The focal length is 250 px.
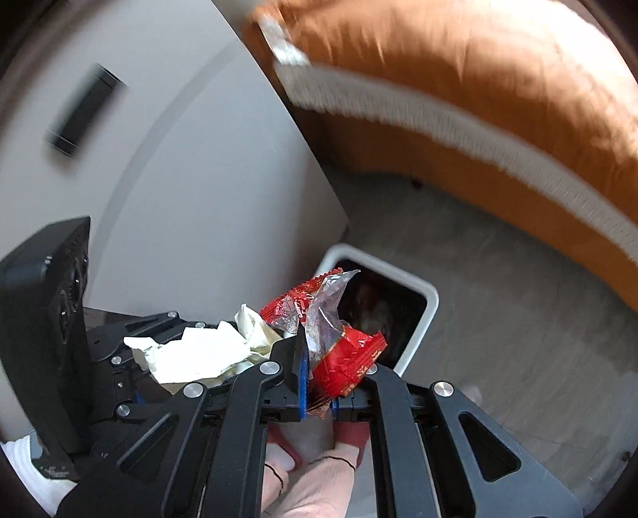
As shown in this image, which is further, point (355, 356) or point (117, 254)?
point (117, 254)

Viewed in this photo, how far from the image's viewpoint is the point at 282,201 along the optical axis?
0.382 meters

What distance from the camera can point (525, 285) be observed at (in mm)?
516

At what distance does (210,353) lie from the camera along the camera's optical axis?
0.112 metres

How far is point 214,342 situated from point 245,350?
18 mm

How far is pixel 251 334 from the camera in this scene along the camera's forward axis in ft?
0.427

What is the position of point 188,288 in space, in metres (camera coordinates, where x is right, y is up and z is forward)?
(-0.166, -0.035, 0.282)

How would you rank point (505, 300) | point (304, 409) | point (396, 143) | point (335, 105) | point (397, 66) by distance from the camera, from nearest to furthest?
point (304, 409)
point (397, 66)
point (335, 105)
point (396, 143)
point (505, 300)

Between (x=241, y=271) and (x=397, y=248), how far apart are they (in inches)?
18.73

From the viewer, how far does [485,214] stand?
1.998ft

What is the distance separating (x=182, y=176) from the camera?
215mm

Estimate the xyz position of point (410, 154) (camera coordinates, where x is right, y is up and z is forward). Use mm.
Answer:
(191, 220, 443)

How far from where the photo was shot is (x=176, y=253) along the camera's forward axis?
0.810 feet

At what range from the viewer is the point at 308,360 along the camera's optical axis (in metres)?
0.086

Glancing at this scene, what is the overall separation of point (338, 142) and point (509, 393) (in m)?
0.823

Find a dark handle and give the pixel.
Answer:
(81, 116)

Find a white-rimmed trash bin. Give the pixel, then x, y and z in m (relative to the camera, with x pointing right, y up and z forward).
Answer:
(432, 302), at (0.180, -0.064, 0.351)

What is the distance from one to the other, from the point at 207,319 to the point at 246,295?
82 millimetres

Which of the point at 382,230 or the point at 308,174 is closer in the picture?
the point at 308,174
